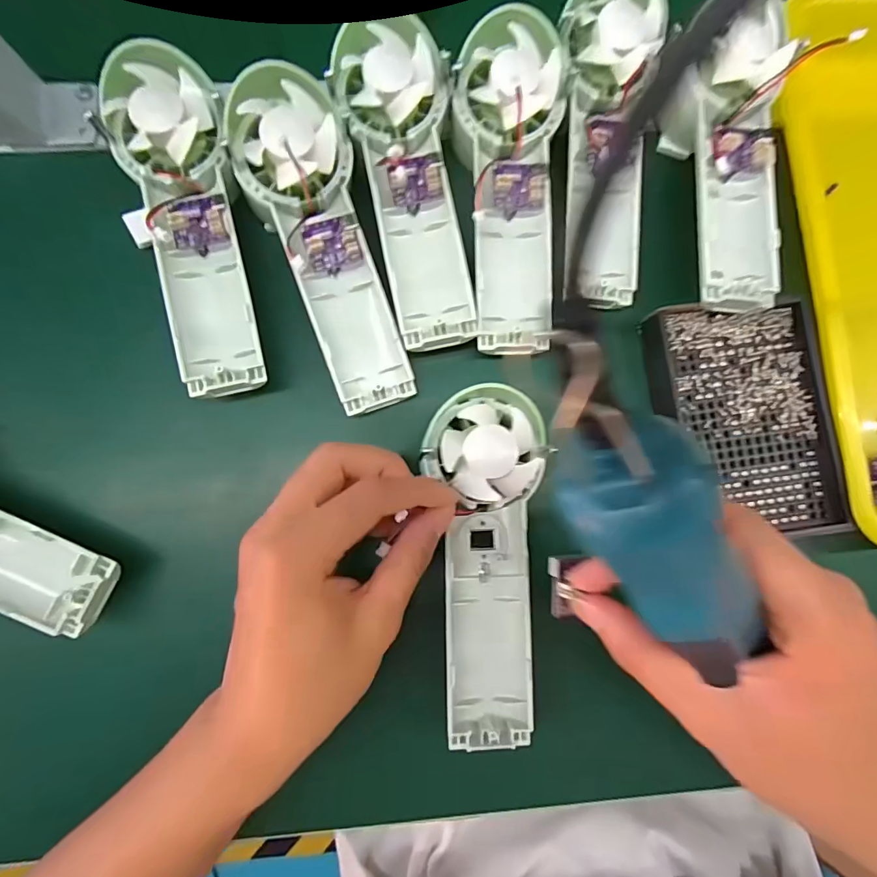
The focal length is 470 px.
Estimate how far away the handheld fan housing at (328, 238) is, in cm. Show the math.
Edge pixels: (261, 59), (378, 408)
Physical size ~ 20.1 cm
Size in pixels = sqrt((378 - 261)**2 + (408 - 59)**2) = 368 px
Depth = focal length * physical size / size in pixels = 470 * 20.1 / 368 = 25.7 cm
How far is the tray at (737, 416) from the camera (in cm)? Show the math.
Edge pixels: (744, 312), (786, 532)
Physical size ~ 13.0 cm
Size in pixels = sqrt((786 - 744)**2 + (532 - 312)**2) = 224 px
Depth = focal length * physical size / size in pixels = 470 * 13.0 / 224 = 27.3 cm
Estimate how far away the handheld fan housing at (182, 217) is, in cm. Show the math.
Edge pixels: (141, 38), (232, 396)
Physical size ~ 19.4 cm
Size in pixels = sqrt((232 - 141)**2 + (396 - 38)**2) = 369 px
Depth = focal length * physical size / size in pixels = 470 * 19.4 / 369 = 24.7 cm
